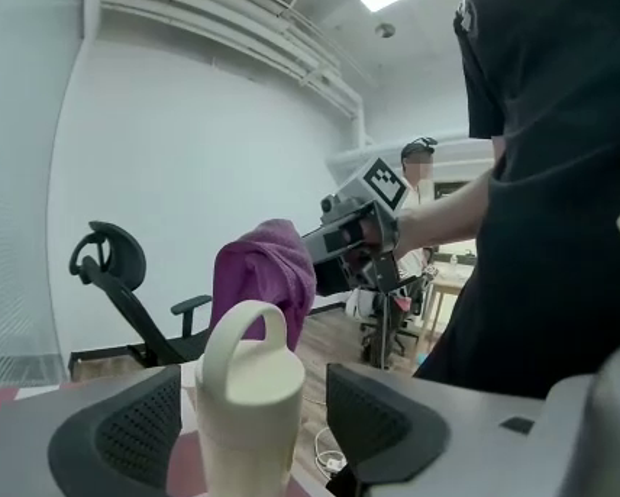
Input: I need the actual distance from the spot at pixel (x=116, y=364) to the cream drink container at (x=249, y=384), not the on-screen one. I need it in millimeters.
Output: Around 1839 millimetres, point to point.
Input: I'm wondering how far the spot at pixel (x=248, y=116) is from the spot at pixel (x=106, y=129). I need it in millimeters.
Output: About 1374 millimetres.
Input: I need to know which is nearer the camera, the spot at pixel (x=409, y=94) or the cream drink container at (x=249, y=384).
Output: The cream drink container at (x=249, y=384).
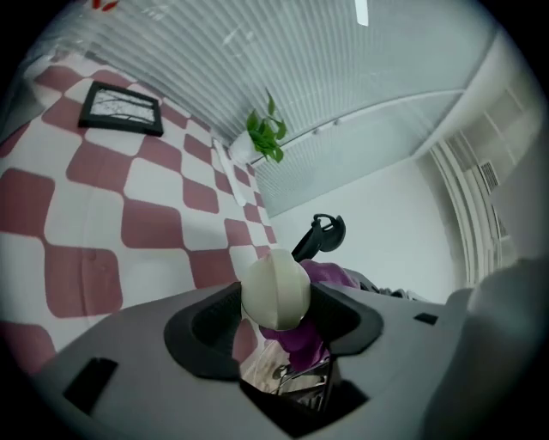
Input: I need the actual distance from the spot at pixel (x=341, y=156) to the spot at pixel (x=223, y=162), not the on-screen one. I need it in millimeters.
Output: Around 871 millimetres, point to point.
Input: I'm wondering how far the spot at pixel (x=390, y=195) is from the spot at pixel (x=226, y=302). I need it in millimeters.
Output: About 1991 millimetres.
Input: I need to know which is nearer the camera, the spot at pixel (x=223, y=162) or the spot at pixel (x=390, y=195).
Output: The spot at pixel (x=223, y=162).
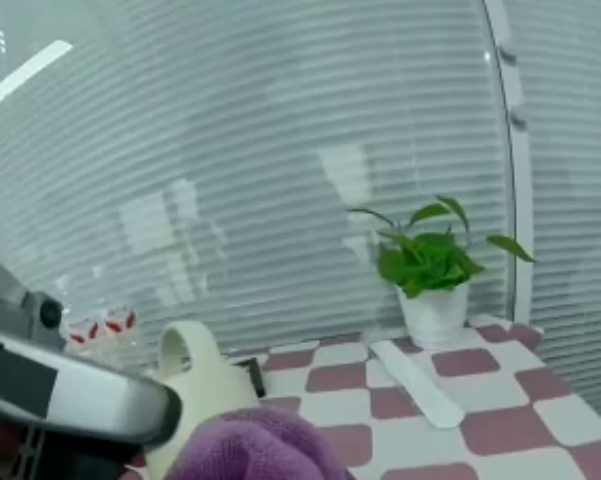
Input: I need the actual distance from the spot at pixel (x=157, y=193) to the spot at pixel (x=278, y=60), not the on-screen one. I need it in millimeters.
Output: Around 307 millimetres, point to point.
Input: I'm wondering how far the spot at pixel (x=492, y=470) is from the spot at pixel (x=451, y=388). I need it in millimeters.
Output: About 135 millimetres.
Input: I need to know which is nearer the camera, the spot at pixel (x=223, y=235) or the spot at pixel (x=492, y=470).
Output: The spot at pixel (x=492, y=470).
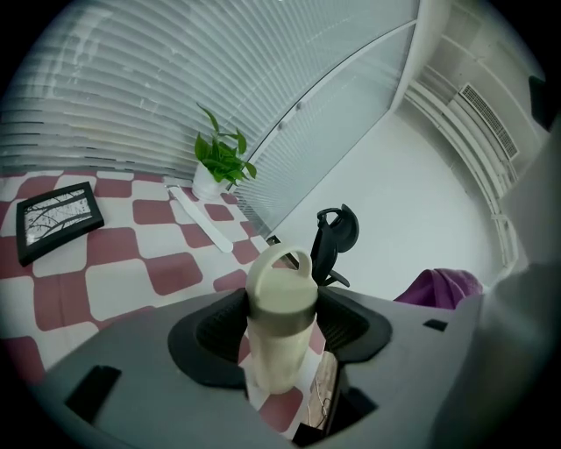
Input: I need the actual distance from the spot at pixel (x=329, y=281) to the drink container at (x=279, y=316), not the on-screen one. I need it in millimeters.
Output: Around 1145 millimetres, point to point.
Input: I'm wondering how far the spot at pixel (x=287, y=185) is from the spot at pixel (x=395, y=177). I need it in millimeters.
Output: About 1362 millimetres.
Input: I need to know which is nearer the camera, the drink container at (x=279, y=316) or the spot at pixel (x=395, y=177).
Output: The drink container at (x=279, y=316).
